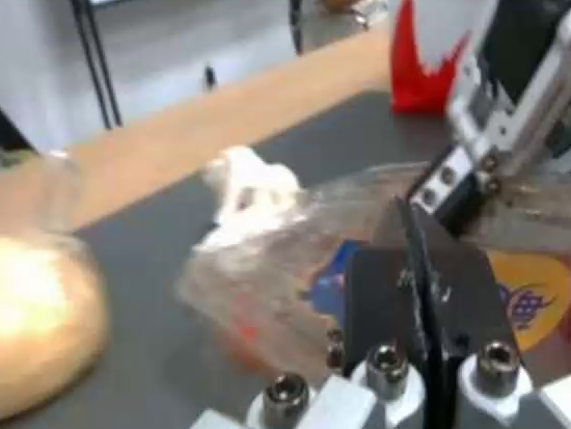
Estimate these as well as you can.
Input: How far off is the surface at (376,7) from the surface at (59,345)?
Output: Approximately 194 cm.
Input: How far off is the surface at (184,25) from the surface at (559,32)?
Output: Approximately 305 cm.
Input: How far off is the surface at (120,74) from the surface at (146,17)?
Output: Approximately 27 cm.
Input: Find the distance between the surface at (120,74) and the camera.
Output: Approximately 286 cm.
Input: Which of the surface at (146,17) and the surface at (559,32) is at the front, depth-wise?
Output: The surface at (559,32).
